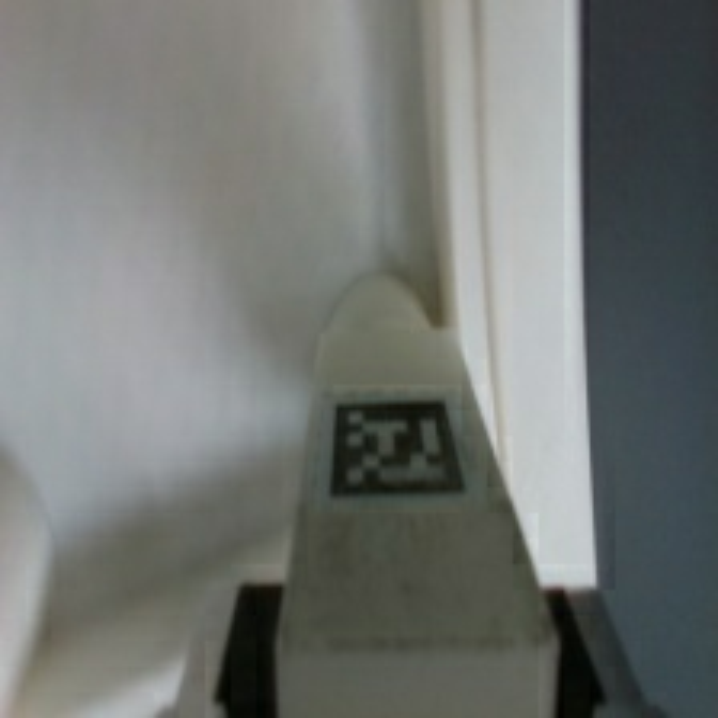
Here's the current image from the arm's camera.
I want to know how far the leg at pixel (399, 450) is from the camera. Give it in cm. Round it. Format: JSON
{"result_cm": 8}
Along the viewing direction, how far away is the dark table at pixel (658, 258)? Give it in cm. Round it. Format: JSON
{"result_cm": 15}
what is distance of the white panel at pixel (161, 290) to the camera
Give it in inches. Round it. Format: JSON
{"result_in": 5}
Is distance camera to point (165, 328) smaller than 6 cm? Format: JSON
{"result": false}
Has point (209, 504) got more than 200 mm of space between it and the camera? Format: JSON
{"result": false}
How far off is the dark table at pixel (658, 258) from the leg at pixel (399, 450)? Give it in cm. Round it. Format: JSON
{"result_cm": 11}
